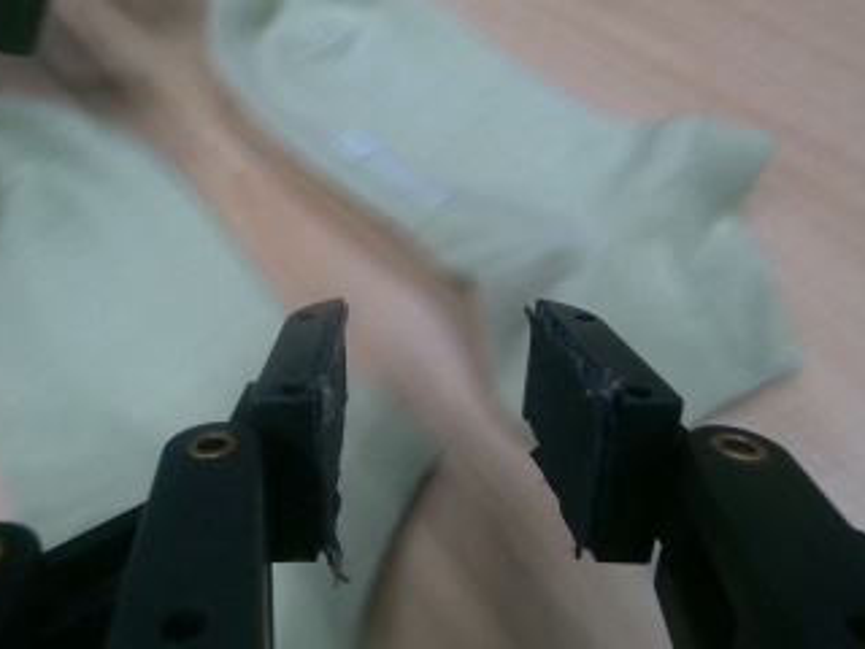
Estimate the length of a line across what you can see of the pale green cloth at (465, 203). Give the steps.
Physical size ≈ 15.9 cm
Edges: (261, 122), (788, 332)
Size in the image = √((788 − 261)² + (332 − 122)²) = 567 px
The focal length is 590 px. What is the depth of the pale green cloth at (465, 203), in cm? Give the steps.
Depth = focal length × physical size / size in the image = 590 × 15.9 / 567 = 16.5 cm
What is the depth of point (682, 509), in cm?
6.9
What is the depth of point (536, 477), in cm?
13.4
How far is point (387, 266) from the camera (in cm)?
16.1
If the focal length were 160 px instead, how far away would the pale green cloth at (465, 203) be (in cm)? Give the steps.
Depth = focal length × physical size / size in the image = 160 × 15.9 / 567 = 4.5 cm
